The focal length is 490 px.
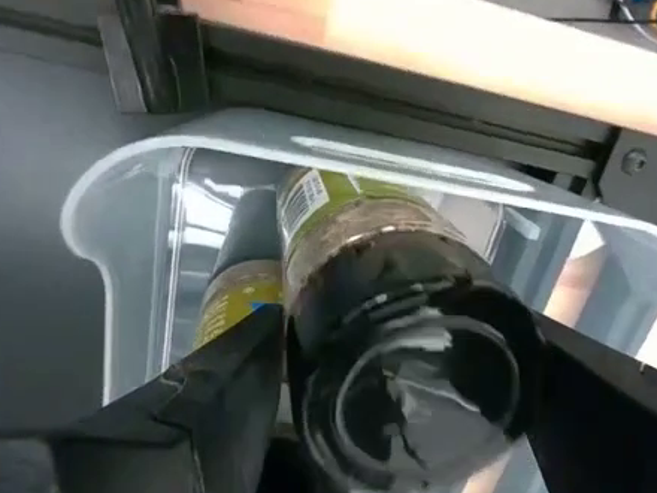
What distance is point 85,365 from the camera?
19.6 centimetres

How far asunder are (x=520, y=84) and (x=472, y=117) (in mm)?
28

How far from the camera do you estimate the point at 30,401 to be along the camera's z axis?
0.199 meters

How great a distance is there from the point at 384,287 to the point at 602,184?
0.126m

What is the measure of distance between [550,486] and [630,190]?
125mm

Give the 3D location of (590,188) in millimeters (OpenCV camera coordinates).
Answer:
(94, -21, 169)

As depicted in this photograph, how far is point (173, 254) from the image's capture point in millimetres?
177

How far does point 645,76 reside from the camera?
17.6 cm

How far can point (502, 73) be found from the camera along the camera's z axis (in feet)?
0.551

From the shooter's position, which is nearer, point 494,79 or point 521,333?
point 521,333

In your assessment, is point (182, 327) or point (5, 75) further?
point (182, 327)

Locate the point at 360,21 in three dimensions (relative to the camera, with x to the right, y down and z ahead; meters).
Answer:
(0.011, -0.073, 0.157)

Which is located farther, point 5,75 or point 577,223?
point 577,223

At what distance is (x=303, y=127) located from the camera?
0.474 ft

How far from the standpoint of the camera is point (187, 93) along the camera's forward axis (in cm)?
13.9

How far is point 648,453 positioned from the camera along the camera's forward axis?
0.059 m

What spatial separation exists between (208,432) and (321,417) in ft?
0.075

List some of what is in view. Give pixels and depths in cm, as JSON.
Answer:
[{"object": "dark-lidded jar", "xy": [396, 353], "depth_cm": 7.7}]
